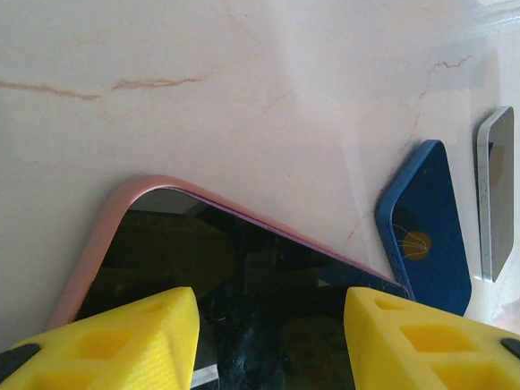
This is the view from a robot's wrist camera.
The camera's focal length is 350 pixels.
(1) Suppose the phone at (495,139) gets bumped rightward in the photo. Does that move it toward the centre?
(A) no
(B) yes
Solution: A
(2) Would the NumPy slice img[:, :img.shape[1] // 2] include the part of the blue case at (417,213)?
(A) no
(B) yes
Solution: A
